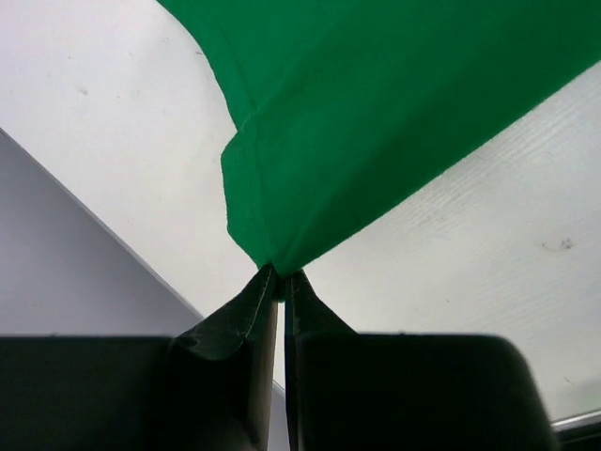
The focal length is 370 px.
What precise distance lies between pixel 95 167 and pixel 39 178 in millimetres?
89

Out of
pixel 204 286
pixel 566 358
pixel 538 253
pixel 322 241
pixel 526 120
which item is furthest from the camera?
pixel 204 286

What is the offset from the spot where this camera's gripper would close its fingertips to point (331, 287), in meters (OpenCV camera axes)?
(0.034, 0.029, 0.152)

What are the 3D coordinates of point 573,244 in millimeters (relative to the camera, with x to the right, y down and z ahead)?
(174, 8, 228)

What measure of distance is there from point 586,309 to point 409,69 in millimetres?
206

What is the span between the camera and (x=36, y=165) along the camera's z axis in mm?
355

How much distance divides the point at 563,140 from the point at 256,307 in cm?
20.6

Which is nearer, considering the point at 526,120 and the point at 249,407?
the point at 249,407

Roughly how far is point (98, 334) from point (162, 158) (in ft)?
0.63

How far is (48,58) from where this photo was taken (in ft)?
0.94

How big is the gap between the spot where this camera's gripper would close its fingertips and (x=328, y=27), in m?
0.14

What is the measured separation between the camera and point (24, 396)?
31 millimetres

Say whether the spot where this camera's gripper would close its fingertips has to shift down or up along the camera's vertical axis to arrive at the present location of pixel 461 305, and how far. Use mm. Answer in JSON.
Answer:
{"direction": "down", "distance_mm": 38}

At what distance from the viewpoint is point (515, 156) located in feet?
0.71

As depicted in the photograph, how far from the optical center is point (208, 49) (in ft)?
0.80

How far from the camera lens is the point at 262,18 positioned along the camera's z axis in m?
0.22

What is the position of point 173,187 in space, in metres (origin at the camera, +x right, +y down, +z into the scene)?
(-0.103, -0.037, 0.306)

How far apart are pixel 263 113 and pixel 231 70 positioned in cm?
4.5

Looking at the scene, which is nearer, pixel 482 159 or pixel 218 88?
pixel 482 159

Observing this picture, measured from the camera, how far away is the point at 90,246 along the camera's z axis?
1.278 ft

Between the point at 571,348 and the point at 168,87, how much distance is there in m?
0.35

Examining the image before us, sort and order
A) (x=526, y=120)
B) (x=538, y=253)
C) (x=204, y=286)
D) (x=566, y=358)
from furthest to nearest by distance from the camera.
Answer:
(x=204, y=286)
(x=566, y=358)
(x=538, y=253)
(x=526, y=120)

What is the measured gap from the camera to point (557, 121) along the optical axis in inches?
7.90

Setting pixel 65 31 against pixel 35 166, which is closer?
pixel 65 31

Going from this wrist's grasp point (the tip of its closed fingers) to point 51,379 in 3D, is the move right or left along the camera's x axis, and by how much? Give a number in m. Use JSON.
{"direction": "left", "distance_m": 0.016}

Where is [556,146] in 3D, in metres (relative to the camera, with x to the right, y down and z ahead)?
(0.148, -0.049, 0.206)

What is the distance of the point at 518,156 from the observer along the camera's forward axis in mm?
215
